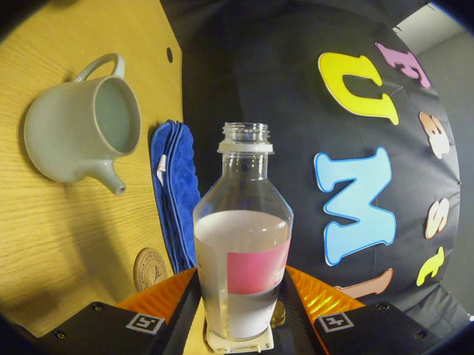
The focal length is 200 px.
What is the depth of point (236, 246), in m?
0.086
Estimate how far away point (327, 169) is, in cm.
50.4
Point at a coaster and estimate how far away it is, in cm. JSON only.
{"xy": [151, 272], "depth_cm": 22.7}
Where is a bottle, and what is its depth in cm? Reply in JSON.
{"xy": [241, 212], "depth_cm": 9.0}
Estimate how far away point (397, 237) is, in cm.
52.9
